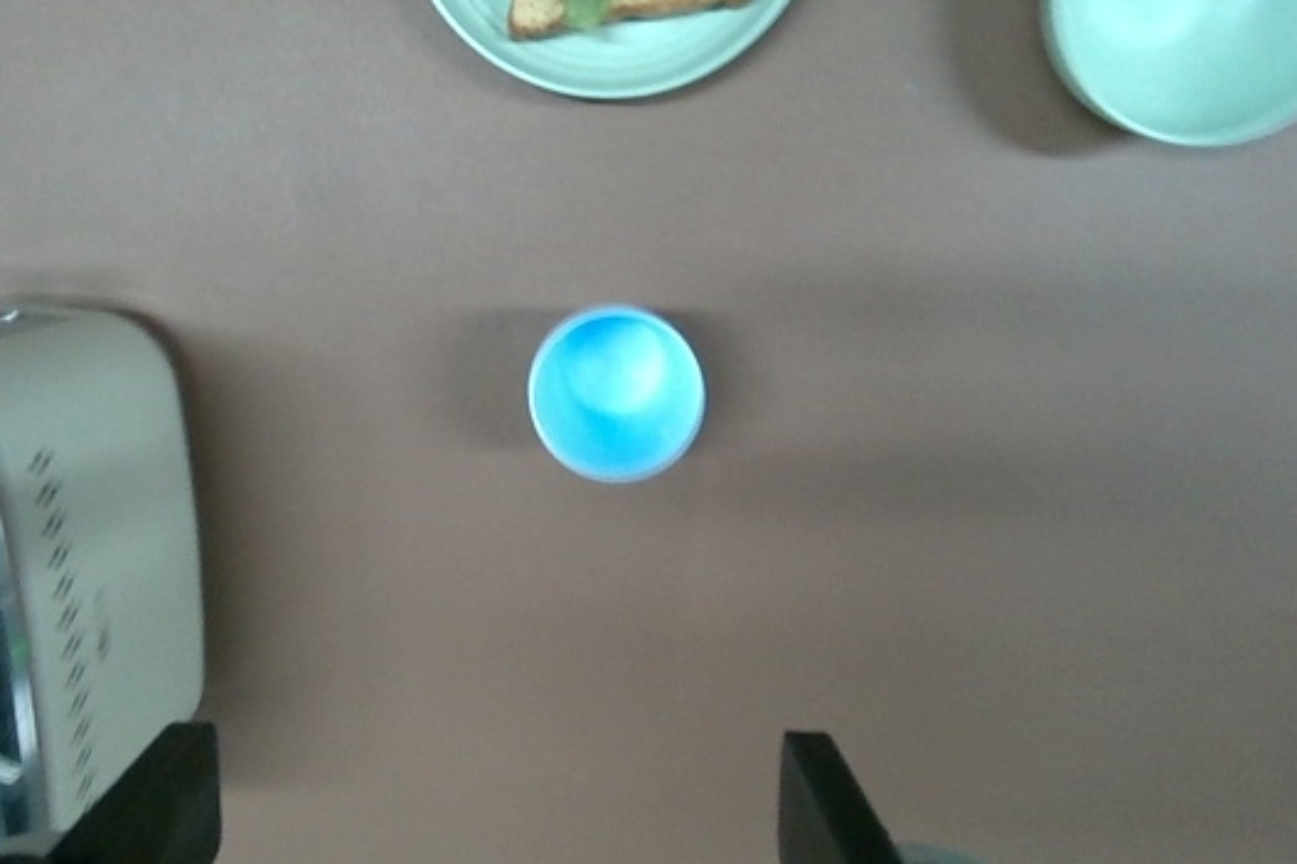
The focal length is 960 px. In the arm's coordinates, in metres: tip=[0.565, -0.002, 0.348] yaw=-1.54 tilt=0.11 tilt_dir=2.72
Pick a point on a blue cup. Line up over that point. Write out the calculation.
Blue cup: at (616, 392)
Spot straight below the gripper: (568, 443)
Gap right in the picture ~ 0.022 m
Gap up in the picture ~ 0.013 m
Picture right, in the arm's axes = (cos(yaw), sin(yaw)) = (cos(-1.54), sin(-1.54)) = (0.031, -1.000)
Picture up, in the arm's axes = (-sin(yaw), cos(yaw)) = (1.000, 0.031)
Move = gap right * picture right + gap up * picture up = 0.022 * (0.031, -1.000) + 0.013 * (1.000, 0.031) = (0.014, -0.022) m
Target = tip + move = (0.565, -0.002) + (0.014, -0.022) = (0.579, -0.024) m
Length of the move = sqrt(0.014**2 + (-0.022)**2) = 0.026 m
Lined up already (within 0.02 m)? 0.026 >= 0.02, so no
